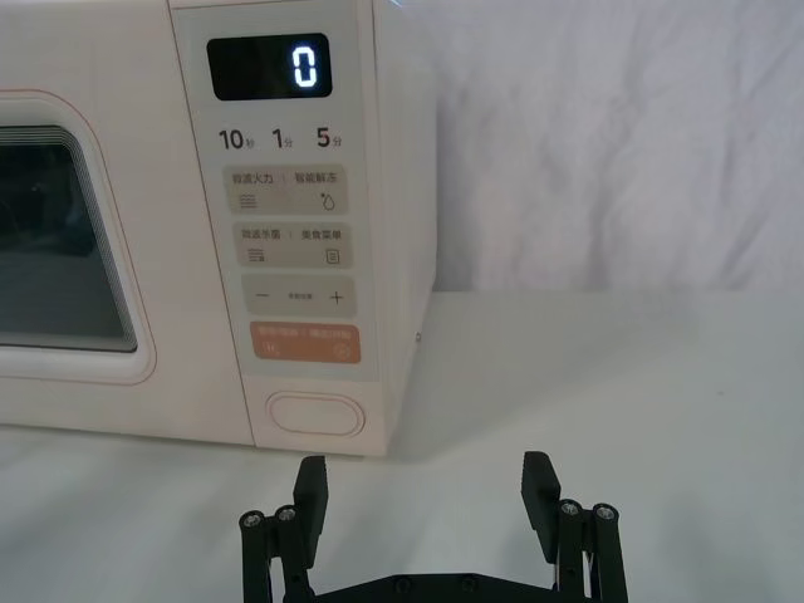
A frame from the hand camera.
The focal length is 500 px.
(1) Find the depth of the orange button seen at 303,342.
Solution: around 0.257 m
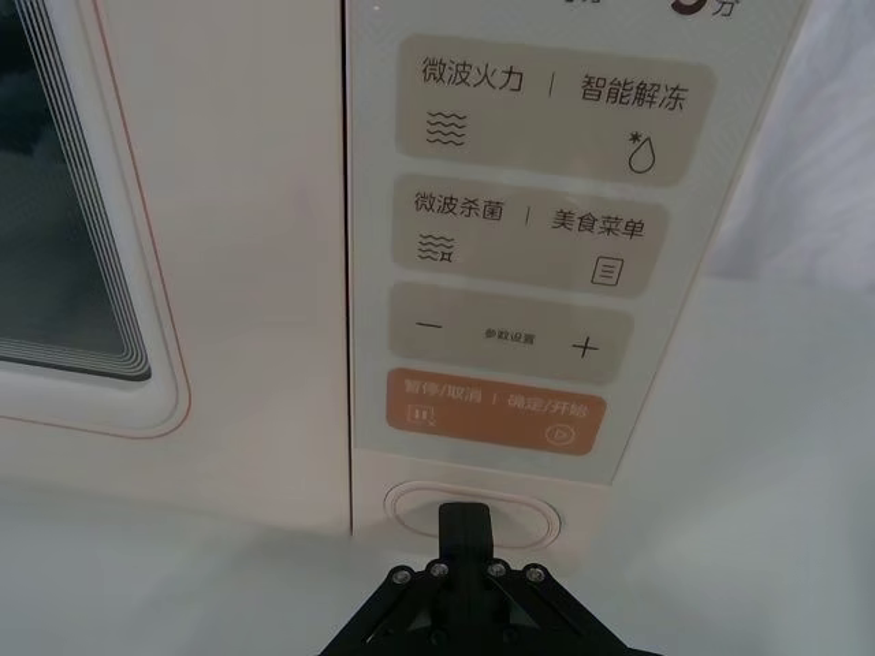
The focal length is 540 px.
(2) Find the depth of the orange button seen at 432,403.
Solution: around 0.149 m
